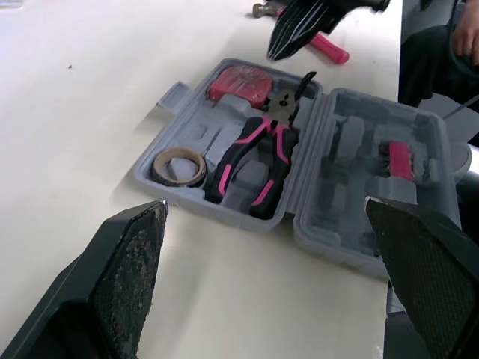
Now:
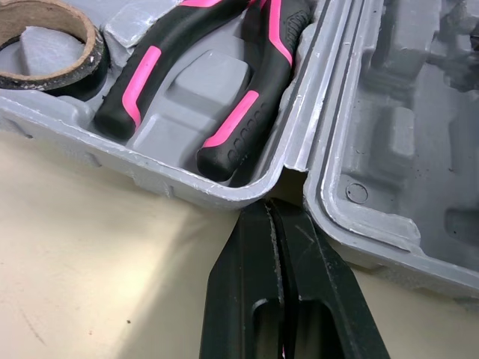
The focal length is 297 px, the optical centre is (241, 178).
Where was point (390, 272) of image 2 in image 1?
on the gripper
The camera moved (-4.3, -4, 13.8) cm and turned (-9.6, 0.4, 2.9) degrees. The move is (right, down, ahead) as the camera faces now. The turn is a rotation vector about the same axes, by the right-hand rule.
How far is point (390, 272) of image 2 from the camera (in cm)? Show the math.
Match in image 1: it moves with the camera, so can't triangulate
Estimated depth ≈ 8.2 cm
